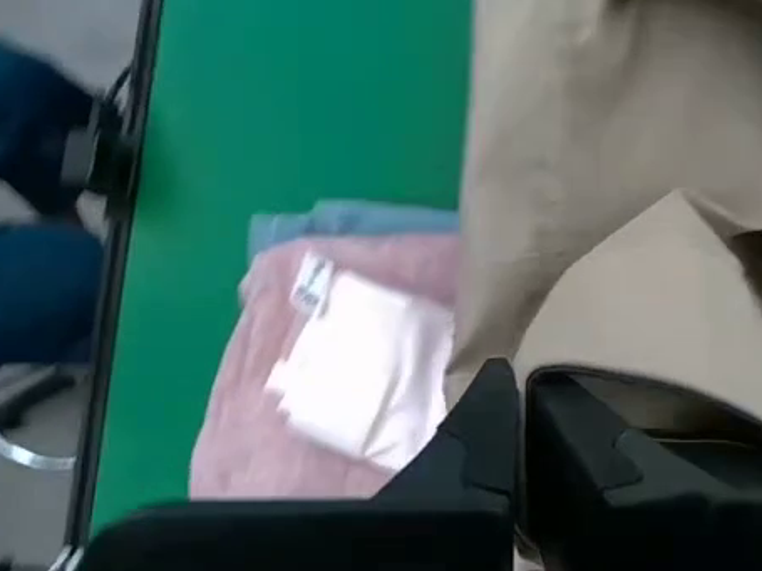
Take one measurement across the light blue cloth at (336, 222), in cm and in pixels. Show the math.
Actual size ≈ 16.8 cm
Edge pixels: (249, 234), (439, 209)
Size in the image = √((439 - 249)² + (234 - 209)²) = 192 px
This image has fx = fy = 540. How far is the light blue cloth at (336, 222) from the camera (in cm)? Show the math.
Distance = focal length × actual size / size in the image = 540 × 16.8 / 192 = 47.2 cm
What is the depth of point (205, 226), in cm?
48.1
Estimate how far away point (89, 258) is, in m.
0.725
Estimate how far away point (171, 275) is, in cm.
47.6
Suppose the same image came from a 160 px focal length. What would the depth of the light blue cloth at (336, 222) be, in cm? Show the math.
Distance = focal length × actual size / size in the image = 160 × 16.8 / 192 = 14.0 cm
